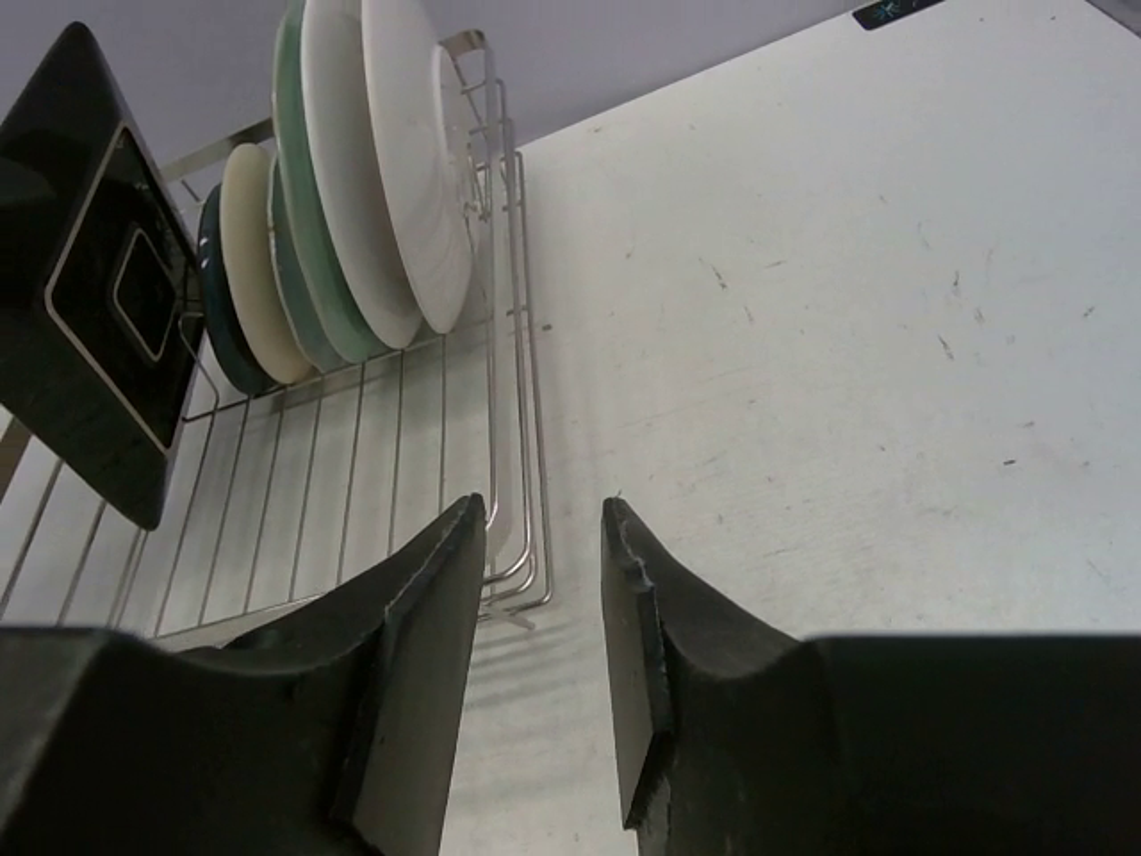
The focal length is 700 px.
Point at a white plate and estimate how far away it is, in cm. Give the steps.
Location: (334, 93)
Opposite edges: (317, 181), (379, 169)
Size in pixels = sqrt((379 - 317)**2 + (181 - 169)**2) = 63 px
Physical size ~ 2.9 cm
Distance from the camera = focal length * physical size / size in pixels = 700 * 2.9 / 63 = 32.2 cm
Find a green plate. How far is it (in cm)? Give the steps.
Location: (346, 329)
Opposite edges: (276, 35), (357, 363)
Size in pixels = sqrt((357 - 276)**2 + (363 - 35)**2) = 338 px
Physical size ~ 16.8 cm
Distance from the camera = focal length * physical size / size in pixels = 700 * 16.8 / 338 = 34.8 cm
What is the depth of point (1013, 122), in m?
0.408
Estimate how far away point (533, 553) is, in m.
0.360
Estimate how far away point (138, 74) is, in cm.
51.4
